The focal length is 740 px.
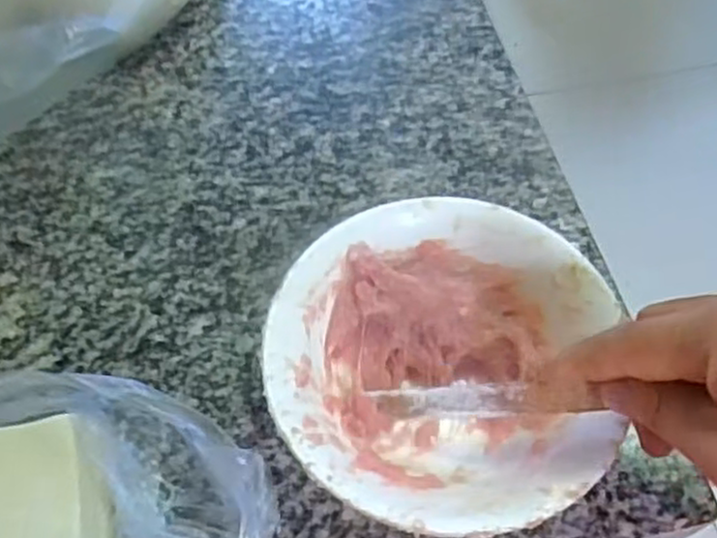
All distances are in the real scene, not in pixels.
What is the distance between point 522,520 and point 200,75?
0.326 meters

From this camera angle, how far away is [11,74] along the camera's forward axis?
34.3 cm

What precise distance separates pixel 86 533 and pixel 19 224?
0.185 meters

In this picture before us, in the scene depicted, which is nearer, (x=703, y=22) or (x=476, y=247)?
(x=476, y=247)

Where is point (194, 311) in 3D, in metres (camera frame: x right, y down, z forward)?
(-0.083, 0.021, 0.375)

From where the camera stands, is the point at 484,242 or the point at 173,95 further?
the point at 173,95

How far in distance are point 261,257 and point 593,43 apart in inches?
53.04

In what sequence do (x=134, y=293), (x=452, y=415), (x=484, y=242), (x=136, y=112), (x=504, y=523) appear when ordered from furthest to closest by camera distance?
(x=136, y=112) > (x=134, y=293) > (x=484, y=242) > (x=452, y=415) > (x=504, y=523)

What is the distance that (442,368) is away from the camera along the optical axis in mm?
335

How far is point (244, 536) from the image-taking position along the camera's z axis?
269 millimetres

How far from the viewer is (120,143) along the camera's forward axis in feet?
1.419

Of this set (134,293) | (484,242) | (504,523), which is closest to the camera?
(504,523)

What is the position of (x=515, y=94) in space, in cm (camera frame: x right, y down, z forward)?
(9.5, -10.6, 45.0)

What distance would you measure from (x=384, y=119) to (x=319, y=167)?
2.02 inches

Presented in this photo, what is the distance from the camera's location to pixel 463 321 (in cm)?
32.6

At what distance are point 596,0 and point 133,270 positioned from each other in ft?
4.639

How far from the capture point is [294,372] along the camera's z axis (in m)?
0.305

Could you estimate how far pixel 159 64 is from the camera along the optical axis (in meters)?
0.466

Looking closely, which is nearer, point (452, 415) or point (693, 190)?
point (452, 415)

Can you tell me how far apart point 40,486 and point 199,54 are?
28.2 centimetres

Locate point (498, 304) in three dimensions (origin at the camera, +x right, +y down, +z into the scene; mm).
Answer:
(65, 16, 345)

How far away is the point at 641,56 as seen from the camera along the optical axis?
1.515 meters

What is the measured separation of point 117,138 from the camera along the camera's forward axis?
43.5 cm
